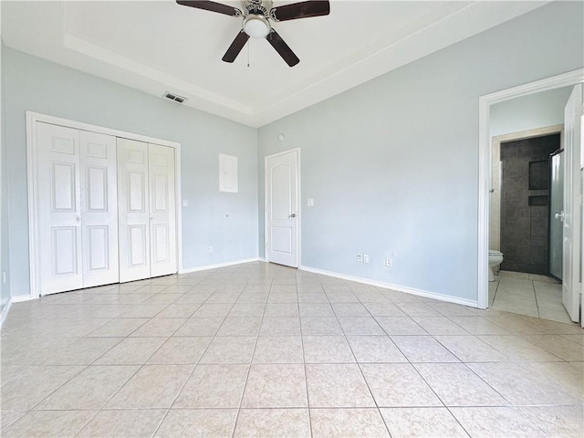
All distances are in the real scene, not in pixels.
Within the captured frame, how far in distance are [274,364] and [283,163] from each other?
3588 millimetres

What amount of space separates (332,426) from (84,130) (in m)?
4.03

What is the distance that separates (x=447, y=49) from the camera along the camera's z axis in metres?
2.56

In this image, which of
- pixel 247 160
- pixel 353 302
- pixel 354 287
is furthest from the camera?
pixel 247 160

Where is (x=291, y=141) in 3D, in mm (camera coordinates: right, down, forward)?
(-8, -1416, 4348)

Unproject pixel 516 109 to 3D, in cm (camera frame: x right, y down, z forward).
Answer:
(350, -170, 368)

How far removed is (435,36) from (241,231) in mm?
4061

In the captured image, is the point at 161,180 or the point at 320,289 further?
the point at 161,180

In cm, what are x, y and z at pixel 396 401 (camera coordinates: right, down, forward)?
(54, 94, 121)

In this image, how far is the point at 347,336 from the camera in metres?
1.88

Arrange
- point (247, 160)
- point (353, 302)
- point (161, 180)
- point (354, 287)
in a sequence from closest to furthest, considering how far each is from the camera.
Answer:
1. point (353, 302)
2. point (354, 287)
3. point (161, 180)
4. point (247, 160)

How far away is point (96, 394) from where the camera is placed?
127 centimetres

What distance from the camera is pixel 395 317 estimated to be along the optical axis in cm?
224

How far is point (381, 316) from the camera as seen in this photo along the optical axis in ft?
7.42

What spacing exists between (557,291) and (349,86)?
3.76 metres

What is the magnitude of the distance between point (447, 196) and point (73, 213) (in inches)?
176

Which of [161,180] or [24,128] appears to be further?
[161,180]

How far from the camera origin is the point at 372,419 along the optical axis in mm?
1112

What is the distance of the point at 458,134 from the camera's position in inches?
99.3

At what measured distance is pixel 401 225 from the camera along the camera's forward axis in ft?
9.71

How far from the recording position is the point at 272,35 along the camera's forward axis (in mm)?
2322

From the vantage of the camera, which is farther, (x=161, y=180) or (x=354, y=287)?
(x=161, y=180)

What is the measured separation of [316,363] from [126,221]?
3.29 meters
